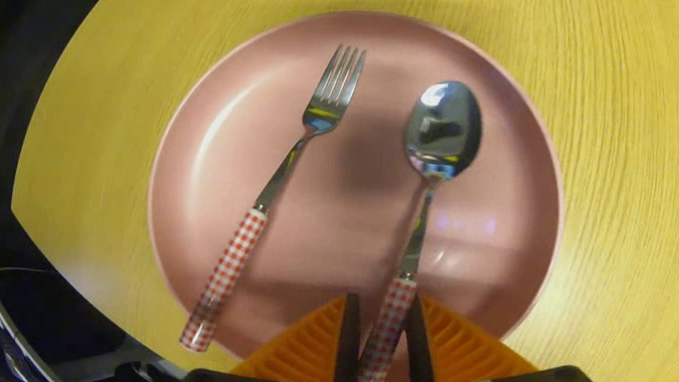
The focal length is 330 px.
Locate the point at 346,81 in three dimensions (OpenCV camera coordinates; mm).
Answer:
(3, -69, 172)

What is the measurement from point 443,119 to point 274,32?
112 mm

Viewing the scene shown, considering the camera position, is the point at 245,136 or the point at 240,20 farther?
the point at 240,20

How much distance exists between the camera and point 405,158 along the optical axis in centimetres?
16.1

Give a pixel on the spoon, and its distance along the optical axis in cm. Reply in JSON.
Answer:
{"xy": [429, 200], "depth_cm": 15.2}

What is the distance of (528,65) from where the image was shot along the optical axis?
0.156 metres

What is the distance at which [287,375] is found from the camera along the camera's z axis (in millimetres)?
82

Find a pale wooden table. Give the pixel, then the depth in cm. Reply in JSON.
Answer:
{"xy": [638, 101], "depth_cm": 13.2}

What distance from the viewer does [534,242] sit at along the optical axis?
130 millimetres

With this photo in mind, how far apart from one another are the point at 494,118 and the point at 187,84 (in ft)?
0.686

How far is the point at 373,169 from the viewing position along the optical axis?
0.541ft

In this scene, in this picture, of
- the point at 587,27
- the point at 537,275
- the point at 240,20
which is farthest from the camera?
the point at 240,20

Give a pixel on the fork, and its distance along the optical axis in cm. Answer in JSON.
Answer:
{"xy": [319, 117], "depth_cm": 17.3}

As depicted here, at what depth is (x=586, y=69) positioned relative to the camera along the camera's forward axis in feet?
0.476

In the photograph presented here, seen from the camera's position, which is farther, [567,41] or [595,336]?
[567,41]

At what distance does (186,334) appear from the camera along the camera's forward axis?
0.455 ft

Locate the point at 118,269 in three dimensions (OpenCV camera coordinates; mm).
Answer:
(-179, 73, 210)

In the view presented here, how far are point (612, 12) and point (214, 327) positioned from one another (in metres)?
0.352

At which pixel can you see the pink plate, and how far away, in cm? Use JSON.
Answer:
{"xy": [499, 220], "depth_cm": 14.3}

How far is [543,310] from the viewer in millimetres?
137

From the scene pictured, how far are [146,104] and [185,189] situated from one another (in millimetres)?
110
